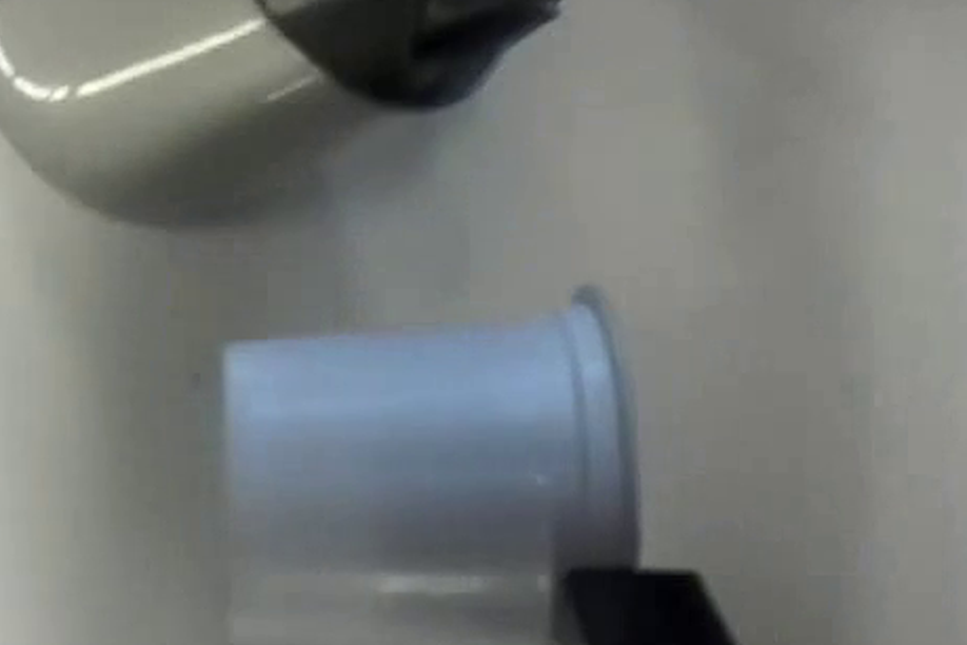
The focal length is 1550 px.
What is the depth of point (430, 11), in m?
0.248
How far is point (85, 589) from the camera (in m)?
0.325
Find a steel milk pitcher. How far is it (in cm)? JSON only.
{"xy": [186, 91], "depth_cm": 26.2}
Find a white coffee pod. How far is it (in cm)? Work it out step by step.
Pixel: (422, 447)
Endpoints: (224, 493), (635, 474)
Span in the image = √((635 - 224)² + (493 - 474)²) = 411 px
Actual span ≈ 4.6 cm
Depth = focal length · actual span / span in the image = 1550 · 4.6 / 411 = 17.3 cm
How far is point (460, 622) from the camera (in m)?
0.179
